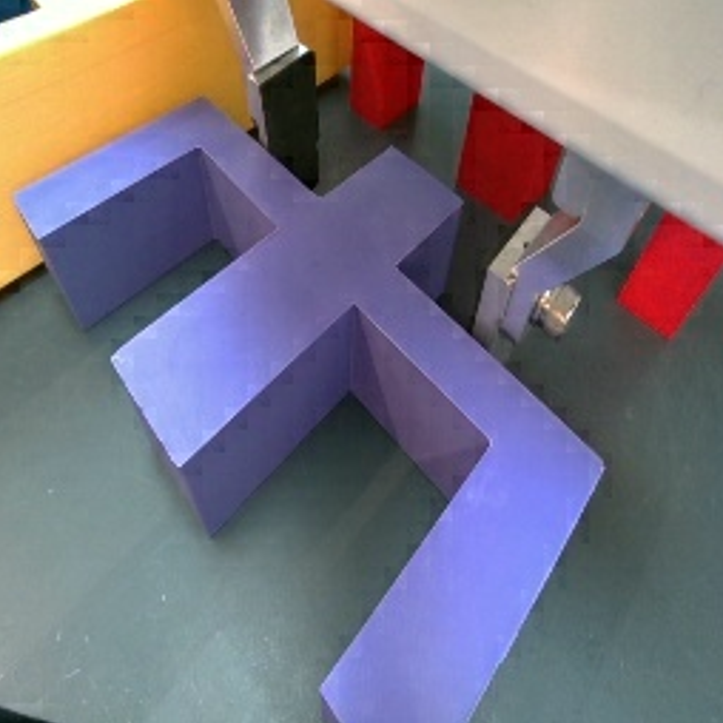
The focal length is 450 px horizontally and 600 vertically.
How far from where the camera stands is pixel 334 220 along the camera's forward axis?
13.0cm

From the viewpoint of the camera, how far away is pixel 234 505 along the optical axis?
11.7cm

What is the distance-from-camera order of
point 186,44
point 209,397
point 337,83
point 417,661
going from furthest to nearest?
point 337,83 > point 186,44 > point 209,397 > point 417,661

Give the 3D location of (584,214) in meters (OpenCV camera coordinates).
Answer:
(0.048, -0.023, 0.095)

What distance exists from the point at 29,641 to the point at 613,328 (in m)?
0.185

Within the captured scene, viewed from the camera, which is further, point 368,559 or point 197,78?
point 197,78

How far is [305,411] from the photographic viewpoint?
0.404 ft

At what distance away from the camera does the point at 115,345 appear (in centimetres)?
14.2

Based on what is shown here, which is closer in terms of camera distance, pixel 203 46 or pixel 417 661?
pixel 417 661

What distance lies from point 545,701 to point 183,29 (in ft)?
0.617

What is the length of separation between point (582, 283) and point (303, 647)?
0.137 meters

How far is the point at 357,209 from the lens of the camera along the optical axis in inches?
5.25

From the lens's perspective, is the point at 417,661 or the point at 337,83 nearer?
the point at 417,661

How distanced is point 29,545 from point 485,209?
0.578 feet

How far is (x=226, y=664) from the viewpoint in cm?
10.2

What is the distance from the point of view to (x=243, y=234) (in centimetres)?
14.8

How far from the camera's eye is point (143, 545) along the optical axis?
0.371 ft

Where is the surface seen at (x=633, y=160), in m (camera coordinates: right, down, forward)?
(0.038, -0.021, 0.062)

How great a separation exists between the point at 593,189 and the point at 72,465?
141 mm

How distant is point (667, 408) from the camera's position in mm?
143

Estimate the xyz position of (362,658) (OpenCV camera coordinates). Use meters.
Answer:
(0.000, 0.039, 0.077)

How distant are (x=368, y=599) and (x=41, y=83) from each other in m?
0.146

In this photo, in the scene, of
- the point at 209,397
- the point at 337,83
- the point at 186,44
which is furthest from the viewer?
the point at 337,83
